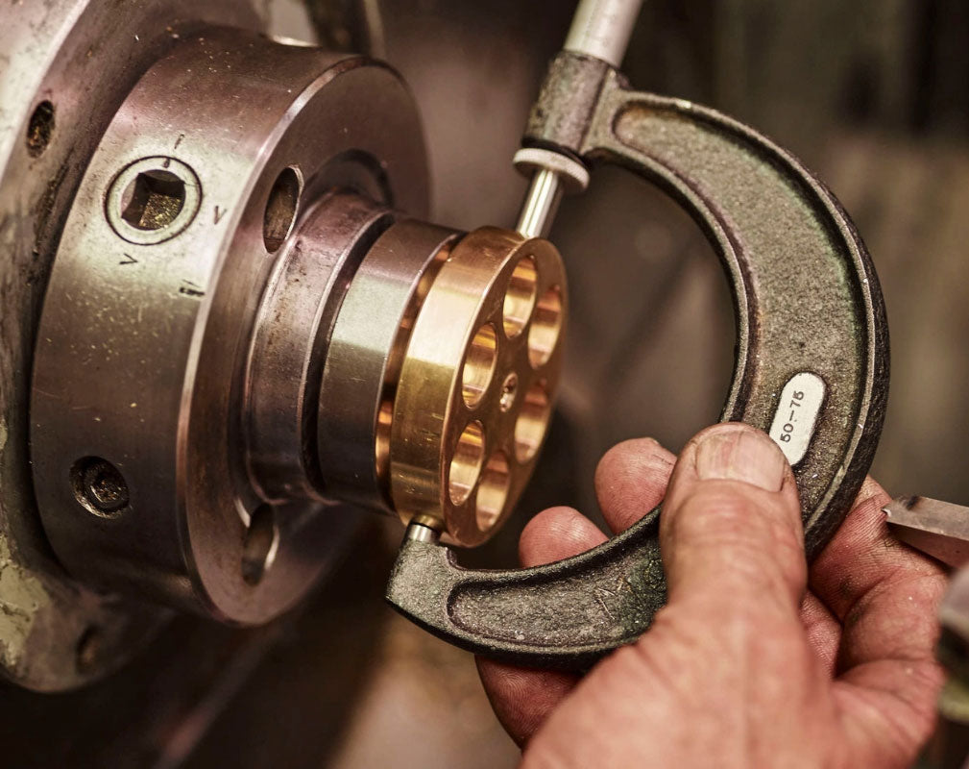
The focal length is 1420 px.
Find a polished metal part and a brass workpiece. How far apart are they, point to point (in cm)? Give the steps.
Polished metal part: pixel (278, 335), depth: about 28.2 cm
Brass workpiece: pixel (476, 382), depth: about 29.8 cm
Gap in the image plane: about 4.1 cm
Depth gap = 29.8 - 28.2 = 1.6 cm
Distance = sqrt(gap in the image plane^2 + depth gap^2) = sqrt(4.1^2 + 1.6^2) = 4.4 cm
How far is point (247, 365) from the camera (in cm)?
28.2
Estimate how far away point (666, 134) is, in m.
0.313
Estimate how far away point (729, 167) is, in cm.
31.0
